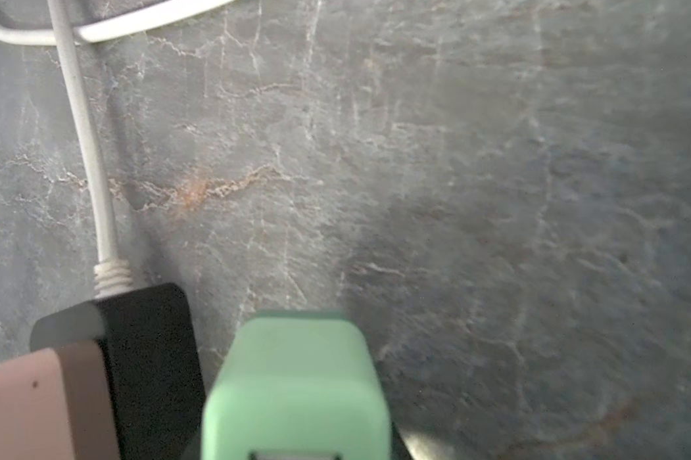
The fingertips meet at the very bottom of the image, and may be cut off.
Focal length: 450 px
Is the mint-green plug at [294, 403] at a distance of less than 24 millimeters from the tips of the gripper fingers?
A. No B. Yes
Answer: A
